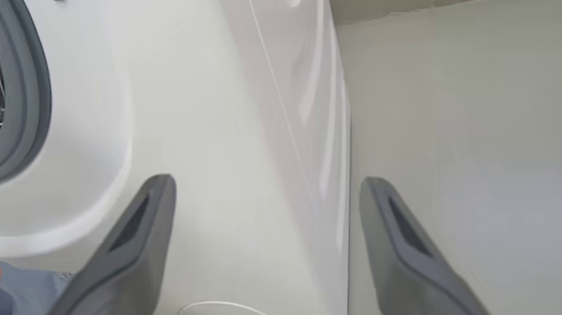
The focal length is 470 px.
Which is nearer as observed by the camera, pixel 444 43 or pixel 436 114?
pixel 436 114

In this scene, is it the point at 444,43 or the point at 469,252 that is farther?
the point at 444,43

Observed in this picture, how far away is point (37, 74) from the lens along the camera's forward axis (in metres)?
0.30

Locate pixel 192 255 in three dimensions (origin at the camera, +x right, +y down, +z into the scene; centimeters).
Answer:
(-7.2, 8.0, 38.9)

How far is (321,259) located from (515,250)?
23.8 cm

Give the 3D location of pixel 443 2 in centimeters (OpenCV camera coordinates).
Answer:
(28.5, -27.1, 81.3)

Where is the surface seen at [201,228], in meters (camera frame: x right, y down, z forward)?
(-0.060, 0.053, 0.358)

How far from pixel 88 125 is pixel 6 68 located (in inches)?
2.54

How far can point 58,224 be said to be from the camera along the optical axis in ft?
1.34

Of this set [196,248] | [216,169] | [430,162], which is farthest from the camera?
[430,162]

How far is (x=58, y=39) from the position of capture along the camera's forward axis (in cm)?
27.2

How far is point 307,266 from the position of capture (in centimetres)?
37.7

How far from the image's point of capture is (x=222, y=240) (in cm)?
36.6

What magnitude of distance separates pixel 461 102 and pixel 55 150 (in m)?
0.53

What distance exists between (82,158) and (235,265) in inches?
5.80

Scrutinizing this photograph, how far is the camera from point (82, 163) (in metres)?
0.35

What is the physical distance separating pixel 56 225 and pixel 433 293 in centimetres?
40.2

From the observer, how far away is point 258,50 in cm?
27.3

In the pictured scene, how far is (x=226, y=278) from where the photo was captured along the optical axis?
0.41 m

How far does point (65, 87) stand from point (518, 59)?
0.63 m

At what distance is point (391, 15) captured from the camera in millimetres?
835

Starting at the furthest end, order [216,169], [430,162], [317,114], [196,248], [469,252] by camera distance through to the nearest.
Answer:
[430,162] → [469,252] → [317,114] → [196,248] → [216,169]
